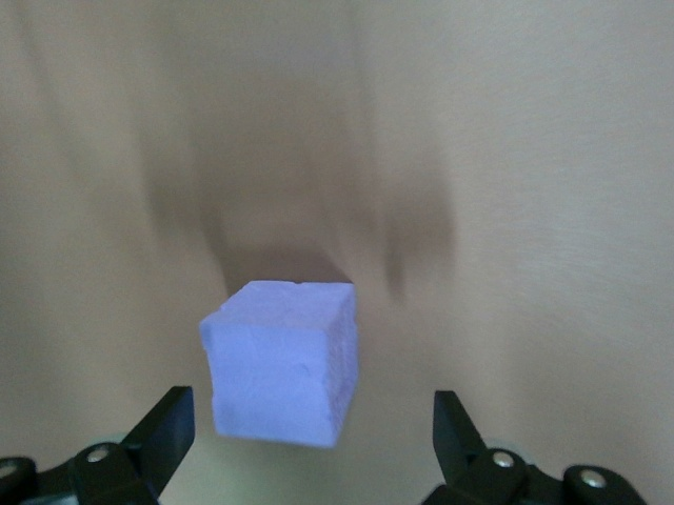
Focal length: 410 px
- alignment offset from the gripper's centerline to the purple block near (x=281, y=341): left by 1.5 cm and up by 2.6 cm
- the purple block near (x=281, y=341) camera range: 17.3 cm
